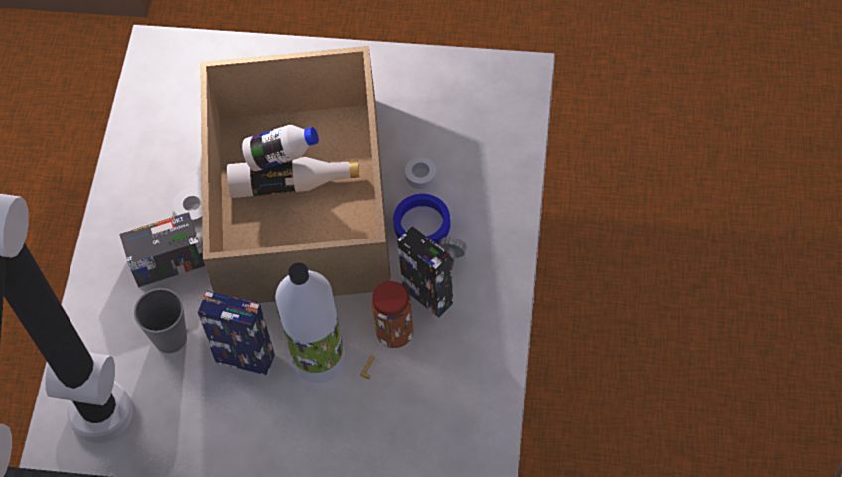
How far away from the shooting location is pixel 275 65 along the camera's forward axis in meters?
2.681

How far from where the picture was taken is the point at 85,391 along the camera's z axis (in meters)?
2.359

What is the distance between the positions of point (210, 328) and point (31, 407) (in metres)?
1.030

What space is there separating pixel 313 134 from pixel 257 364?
1.343 feet

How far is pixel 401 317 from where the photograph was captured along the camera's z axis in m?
2.473

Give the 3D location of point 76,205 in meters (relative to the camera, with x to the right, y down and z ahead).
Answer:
(-0.808, -0.078, 3.565)

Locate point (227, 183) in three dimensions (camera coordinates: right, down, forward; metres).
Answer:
(-0.349, -0.100, 2.741)

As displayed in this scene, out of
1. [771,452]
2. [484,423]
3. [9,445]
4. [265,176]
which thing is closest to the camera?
[9,445]

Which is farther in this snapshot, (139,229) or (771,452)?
(771,452)

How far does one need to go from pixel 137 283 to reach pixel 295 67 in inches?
18.55

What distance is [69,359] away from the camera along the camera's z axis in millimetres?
2274

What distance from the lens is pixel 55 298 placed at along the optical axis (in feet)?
7.081

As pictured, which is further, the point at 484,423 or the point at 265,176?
the point at 265,176

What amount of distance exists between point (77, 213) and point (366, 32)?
0.839 meters

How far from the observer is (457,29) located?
12.376 feet

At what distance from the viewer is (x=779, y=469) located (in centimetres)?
317.1

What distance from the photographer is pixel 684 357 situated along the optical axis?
3307mm
